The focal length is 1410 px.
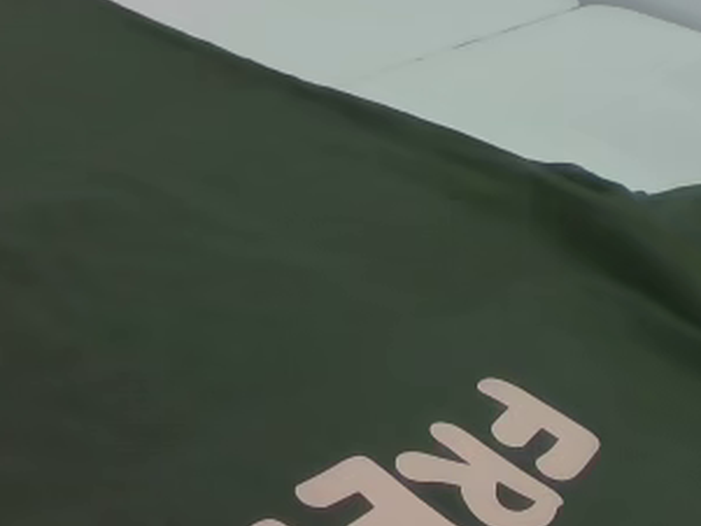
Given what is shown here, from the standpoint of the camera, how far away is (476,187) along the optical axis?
24.74 inches

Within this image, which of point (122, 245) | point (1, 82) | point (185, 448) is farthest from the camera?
point (1, 82)

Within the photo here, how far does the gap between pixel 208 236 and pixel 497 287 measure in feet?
0.374

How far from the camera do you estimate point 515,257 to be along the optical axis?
0.573 meters

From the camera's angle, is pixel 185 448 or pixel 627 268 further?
pixel 627 268

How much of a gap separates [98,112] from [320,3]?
0.241 m

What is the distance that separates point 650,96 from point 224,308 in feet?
1.227

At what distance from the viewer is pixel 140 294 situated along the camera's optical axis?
510 mm

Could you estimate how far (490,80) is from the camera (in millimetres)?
781

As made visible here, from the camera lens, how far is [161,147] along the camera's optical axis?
625 millimetres

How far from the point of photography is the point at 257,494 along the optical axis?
414 millimetres

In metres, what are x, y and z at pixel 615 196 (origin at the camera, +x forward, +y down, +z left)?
(0.618, -0.029, -0.116)

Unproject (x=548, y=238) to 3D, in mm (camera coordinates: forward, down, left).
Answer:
(591, -10, -83)

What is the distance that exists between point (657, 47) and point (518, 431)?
1.558 ft

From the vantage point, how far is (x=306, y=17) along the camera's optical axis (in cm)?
82.6

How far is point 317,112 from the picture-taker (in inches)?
26.81

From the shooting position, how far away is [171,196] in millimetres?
583

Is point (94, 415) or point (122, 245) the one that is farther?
point (122, 245)

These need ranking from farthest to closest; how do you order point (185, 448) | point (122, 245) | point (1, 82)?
1. point (1, 82)
2. point (122, 245)
3. point (185, 448)

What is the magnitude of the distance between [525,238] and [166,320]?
0.551 feet

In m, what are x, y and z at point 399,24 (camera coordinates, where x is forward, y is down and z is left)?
(0.844, -0.144, -0.029)

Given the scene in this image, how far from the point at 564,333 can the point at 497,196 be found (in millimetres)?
113

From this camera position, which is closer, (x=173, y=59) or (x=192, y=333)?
(x=192, y=333)
